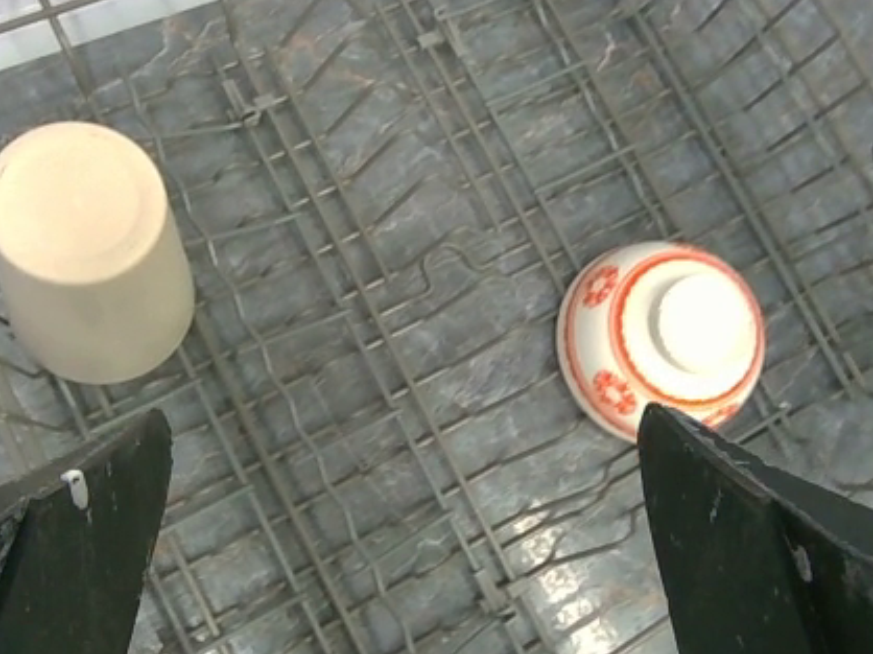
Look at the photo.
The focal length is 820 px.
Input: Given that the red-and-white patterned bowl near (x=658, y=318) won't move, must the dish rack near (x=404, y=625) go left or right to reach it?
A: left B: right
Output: B
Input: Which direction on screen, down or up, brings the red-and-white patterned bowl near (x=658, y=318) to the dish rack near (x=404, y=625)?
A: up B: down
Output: B
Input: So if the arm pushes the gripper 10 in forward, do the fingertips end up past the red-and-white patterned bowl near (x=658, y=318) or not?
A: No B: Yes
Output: B
